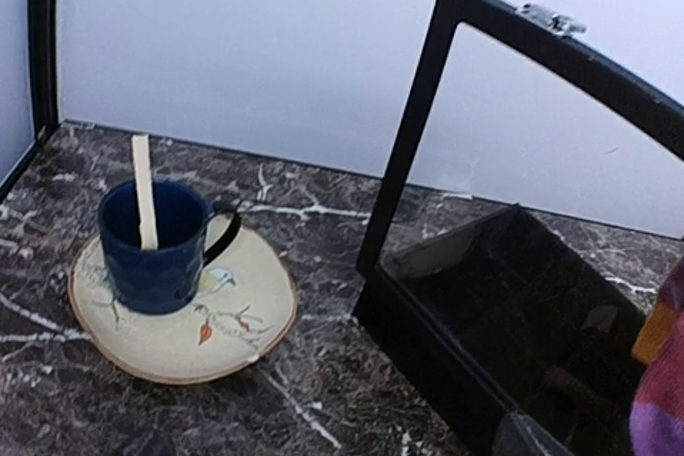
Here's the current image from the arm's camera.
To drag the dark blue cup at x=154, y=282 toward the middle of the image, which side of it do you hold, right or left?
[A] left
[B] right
B
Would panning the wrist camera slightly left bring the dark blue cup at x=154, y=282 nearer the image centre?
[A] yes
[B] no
A
